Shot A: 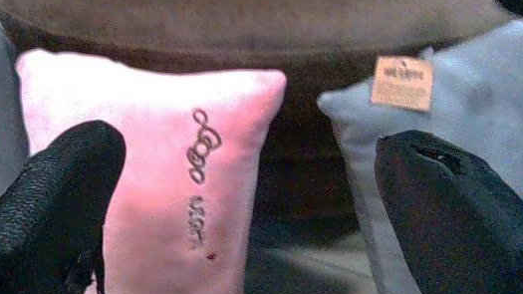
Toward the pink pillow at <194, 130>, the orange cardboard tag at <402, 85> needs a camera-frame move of 163 mm left, 36 mm down and 29 mm forward.
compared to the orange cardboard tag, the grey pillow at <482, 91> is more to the right in this shot.
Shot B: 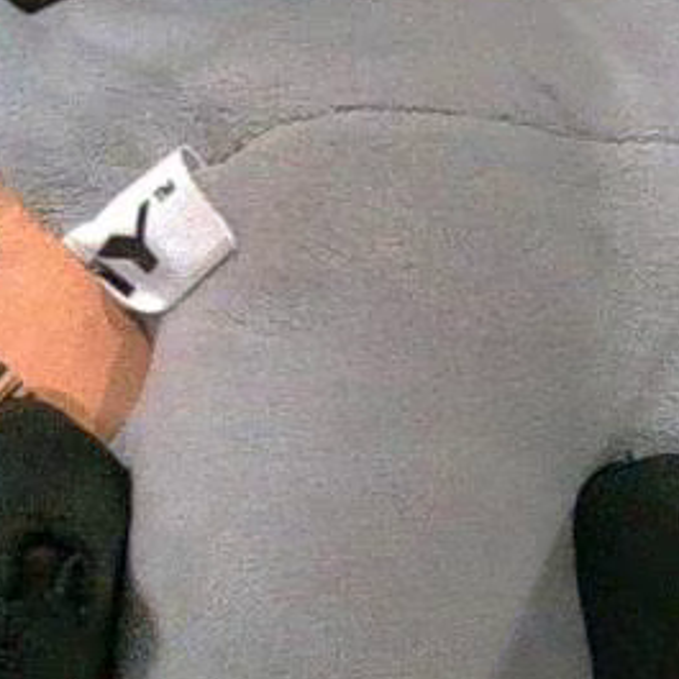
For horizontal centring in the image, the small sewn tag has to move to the right.
